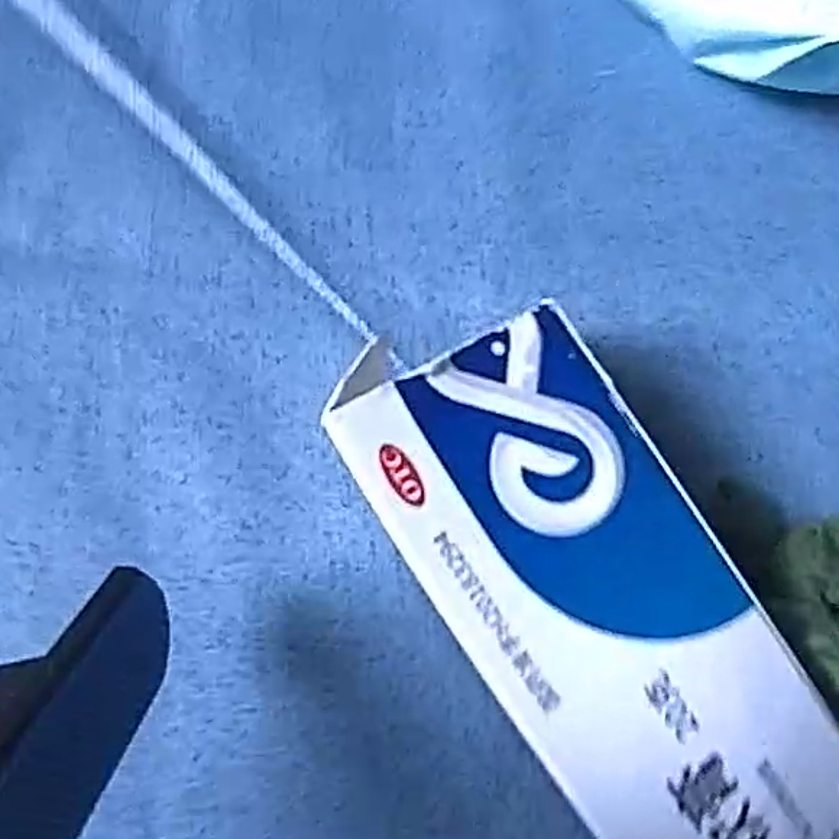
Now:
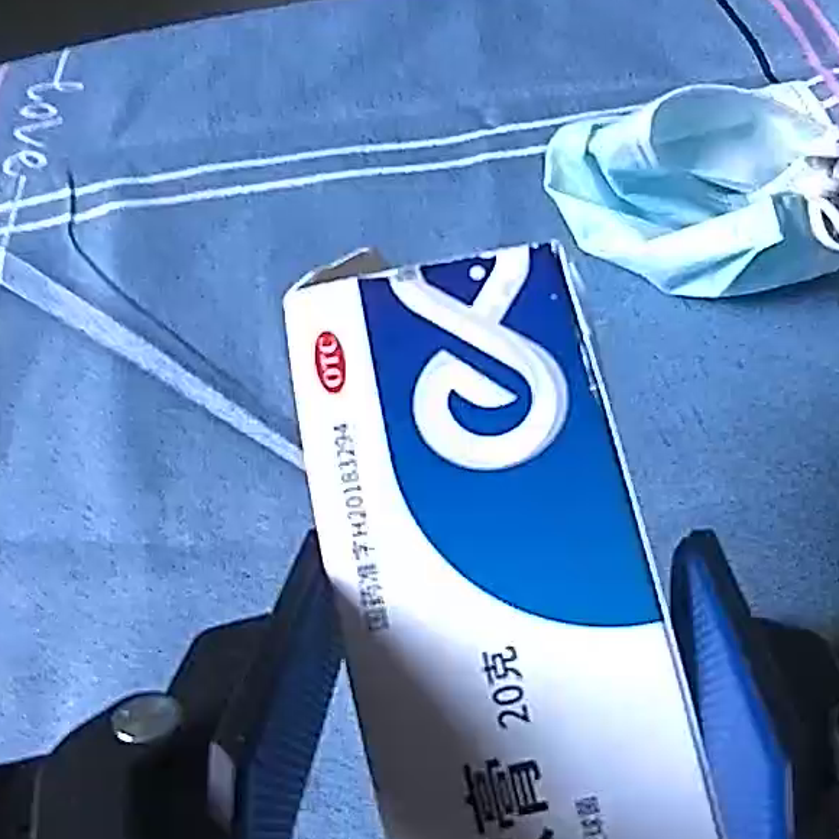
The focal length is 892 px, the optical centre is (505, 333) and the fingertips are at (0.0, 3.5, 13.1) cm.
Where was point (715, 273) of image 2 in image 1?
[759, 53]
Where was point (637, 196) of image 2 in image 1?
out of view
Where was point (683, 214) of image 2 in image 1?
out of view
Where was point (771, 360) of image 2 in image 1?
[795, 177]
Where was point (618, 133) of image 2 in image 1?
out of view
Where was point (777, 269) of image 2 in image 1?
[831, 71]
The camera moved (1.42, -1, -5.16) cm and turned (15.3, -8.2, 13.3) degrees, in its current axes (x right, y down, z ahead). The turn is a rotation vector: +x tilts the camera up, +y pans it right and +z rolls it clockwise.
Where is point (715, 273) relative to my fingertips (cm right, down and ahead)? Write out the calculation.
In image 1: (759, 53)
Lens distortion: significant, but it mostly cancels in the depth
Without the rotation = (759, 53) rotated by (-15.3, 8.2, -13.3) degrees = (840, 227)
Parallax in x = 840 − 715 = 125 px
Pixels from centre = 840 − 505 = 335 px
Depth = (focal length × move right − pixels from centre × move ahead) ÷ parallax = (892 × 1.42 − 335 × (-5.16)) ÷ 125 = (1266.64 − (-1728.6)) ÷ 125 = 2995.24 ÷ 125 = 24.0 cm
Right of the camera ≈ 5.8 cm
Down from the camera ≈ -1.7 cm
From the fingertips = (right, down, depth) − fingertips = (5.8, -1.7, 24.0) − (0.0, 3.5, 13.1) = (5.8, -5.2, 10.9) cm
Would the fingertips close on that exact spot? no
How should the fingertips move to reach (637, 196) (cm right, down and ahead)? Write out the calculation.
In image 1: out of view, so can't triangulate
Estimated depth ≈ 24.3 cm
Right of the camera = (x − centre x) × depth ÷ focal length = (637 − 505) × 24.3 ÷ 892 = 3.6 cm
Down from the camera = (y − centre y) × depth ÷ focal length = (196 − 333) × 24.3 ÷ 892 = -3.7 cm
From the fingertips = (right, down, depth) − fingertips = (3.6, -3.7, 24.3) − (0.0, 3.5, 13.1) = (3.6, -7.2, 11.2) cm
Would the fingertips close on that exact spot? no
